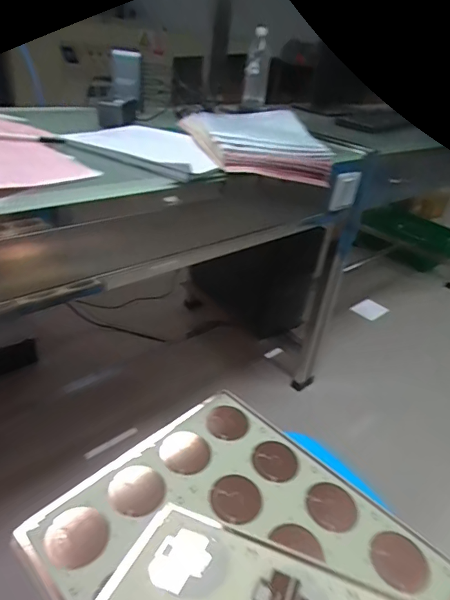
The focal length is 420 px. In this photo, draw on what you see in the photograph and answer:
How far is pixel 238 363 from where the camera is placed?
4.248ft

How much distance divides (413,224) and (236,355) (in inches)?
54.89

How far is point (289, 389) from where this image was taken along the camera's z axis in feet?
4.31

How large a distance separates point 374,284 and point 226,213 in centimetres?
142.5

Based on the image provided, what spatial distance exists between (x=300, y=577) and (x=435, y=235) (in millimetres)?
2142

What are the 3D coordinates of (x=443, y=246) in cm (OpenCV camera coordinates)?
(111.6, -27.1, 213.7)

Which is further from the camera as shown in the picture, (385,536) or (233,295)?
(233,295)

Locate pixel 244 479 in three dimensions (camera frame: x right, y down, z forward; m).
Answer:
(0.024, 0.226, 0.529)

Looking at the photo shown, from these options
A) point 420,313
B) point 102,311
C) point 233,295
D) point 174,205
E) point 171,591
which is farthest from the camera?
point 420,313

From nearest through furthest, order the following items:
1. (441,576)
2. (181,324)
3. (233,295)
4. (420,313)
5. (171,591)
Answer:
(171,591)
(441,576)
(233,295)
(181,324)
(420,313)

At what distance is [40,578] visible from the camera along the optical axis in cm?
43.1

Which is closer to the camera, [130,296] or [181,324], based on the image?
[130,296]

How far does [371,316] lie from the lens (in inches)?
79.72

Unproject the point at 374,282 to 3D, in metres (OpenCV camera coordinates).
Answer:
(0.711, -0.081, 1.988)

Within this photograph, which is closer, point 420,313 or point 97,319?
point 97,319

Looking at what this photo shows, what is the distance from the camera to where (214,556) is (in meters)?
0.37

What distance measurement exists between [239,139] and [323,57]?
841mm

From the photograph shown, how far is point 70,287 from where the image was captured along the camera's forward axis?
685mm

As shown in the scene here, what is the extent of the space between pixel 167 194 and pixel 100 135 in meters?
0.26

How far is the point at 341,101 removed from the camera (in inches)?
58.44

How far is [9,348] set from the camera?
116.4 cm

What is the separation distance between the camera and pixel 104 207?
0.59m

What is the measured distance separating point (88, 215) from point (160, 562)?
16.89 inches
